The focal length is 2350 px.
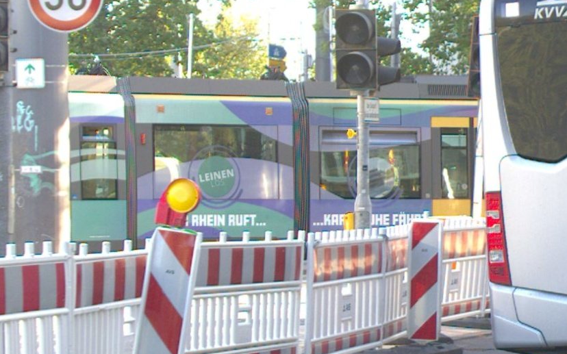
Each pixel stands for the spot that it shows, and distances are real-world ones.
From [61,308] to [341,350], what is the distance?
5084mm

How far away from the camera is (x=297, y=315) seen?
56.1ft

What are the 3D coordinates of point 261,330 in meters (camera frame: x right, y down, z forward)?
(-0.16, 1.07, 16.46)

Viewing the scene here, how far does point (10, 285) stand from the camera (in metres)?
12.5

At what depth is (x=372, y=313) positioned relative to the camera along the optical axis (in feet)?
61.0

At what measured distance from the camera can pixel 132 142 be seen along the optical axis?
38982 millimetres

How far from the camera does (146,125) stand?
128 feet

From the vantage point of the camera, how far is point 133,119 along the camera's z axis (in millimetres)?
38969

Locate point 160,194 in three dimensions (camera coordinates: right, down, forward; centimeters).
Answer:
(-204, 29, 3925)

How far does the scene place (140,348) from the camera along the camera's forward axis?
14263 millimetres

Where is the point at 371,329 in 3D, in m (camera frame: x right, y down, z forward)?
(0.70, 1.20, 18.55)

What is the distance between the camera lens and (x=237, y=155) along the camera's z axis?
39.9 m

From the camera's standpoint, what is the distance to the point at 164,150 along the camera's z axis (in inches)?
1548
